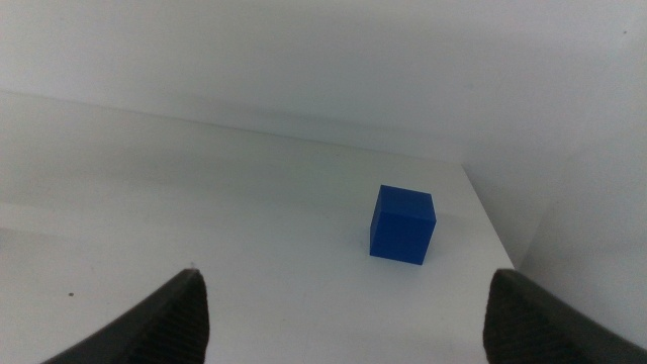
* **width across the blue cube at <402, 223>:** 5.2 cm
